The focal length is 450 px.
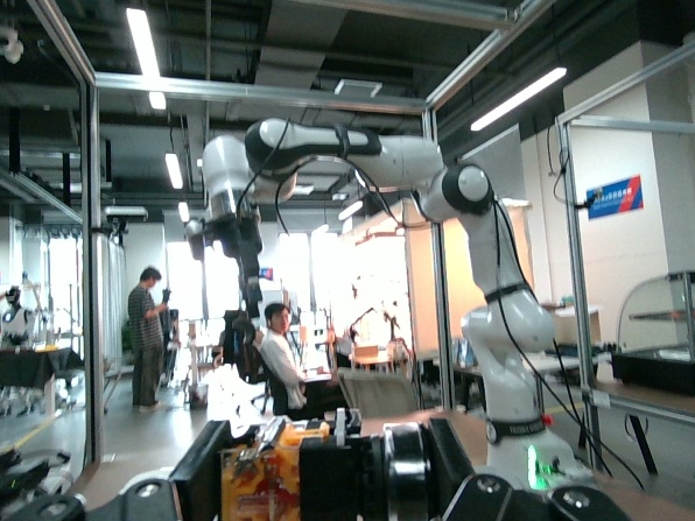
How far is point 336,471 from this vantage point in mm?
135

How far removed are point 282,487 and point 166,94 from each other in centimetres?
157.6

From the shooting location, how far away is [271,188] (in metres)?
0.806

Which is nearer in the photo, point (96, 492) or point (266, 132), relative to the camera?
point (266, 132)

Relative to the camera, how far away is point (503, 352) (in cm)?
101.0

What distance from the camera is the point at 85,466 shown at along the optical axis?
4.265ft

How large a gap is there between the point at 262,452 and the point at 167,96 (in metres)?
1.573

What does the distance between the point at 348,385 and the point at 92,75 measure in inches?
59.27

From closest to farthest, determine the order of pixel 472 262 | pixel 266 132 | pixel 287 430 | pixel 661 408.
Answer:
pixel 287 430 → pixel 266 132 → pixel 472 262 → pixel 661 408

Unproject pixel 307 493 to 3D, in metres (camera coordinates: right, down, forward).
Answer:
(-0.012, 0.069, 0.133)

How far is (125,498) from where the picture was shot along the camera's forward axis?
110mm

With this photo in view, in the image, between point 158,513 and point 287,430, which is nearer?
point 158,513

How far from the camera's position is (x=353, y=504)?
0.436ft

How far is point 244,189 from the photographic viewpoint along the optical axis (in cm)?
77.0

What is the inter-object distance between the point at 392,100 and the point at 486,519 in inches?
65.78

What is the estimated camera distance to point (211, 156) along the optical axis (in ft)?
2.615

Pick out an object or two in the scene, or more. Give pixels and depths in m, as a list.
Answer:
- orange switch (262, 483): 0.133 m

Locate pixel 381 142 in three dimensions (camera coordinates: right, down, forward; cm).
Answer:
(6.5, -22.0, 84.6)
